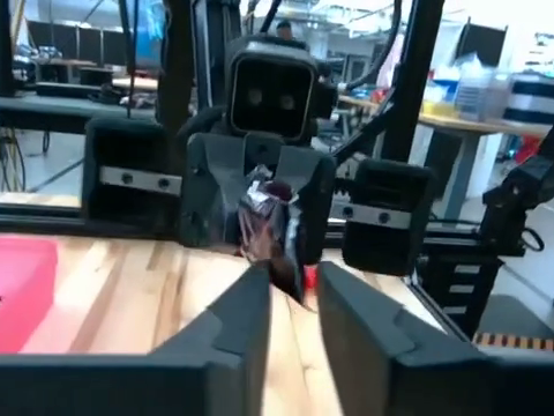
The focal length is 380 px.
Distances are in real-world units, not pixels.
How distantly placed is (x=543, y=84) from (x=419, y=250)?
2137 mm

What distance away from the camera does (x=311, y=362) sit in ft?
1.199

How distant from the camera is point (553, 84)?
1851 mm

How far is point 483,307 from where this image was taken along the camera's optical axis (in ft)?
2.327

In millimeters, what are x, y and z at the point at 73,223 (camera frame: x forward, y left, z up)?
(553, 310, -24)

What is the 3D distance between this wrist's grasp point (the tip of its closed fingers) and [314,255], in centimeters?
8.4

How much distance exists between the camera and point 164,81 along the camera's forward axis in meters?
0.461

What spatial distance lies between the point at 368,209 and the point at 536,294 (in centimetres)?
288.5

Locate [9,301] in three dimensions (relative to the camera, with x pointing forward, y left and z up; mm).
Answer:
(290, 217, -75)

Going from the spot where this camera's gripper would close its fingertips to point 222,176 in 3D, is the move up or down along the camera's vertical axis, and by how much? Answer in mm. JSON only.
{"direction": "up", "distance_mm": 34}

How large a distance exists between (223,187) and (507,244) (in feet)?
2.287

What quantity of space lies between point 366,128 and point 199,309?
367 millimetres

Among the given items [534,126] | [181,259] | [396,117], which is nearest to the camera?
[181,259]

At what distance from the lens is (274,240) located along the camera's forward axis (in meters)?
0.110

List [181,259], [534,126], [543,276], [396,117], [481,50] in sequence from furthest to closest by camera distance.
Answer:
[543,276], [481,50], [534,126], [396,117], [181,259]

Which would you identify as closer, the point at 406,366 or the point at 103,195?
the point at 406,366

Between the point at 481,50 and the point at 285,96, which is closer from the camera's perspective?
the point at 285,96

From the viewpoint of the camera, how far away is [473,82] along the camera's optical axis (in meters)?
1.891

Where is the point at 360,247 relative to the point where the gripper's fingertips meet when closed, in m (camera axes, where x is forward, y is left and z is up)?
(0.107, -0.042, -0.003)

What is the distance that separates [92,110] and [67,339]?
0.666m

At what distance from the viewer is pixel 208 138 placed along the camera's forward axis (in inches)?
7.04

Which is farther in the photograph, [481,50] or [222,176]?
[481,50]

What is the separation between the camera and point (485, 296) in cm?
70.4

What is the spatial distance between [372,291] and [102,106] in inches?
38.94

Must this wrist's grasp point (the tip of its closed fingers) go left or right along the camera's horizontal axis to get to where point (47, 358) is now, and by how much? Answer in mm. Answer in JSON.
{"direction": "left", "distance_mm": 27}

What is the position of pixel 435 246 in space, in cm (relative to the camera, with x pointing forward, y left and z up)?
(66.7, -27.8, -6.8)

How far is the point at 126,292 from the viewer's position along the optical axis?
0.435m
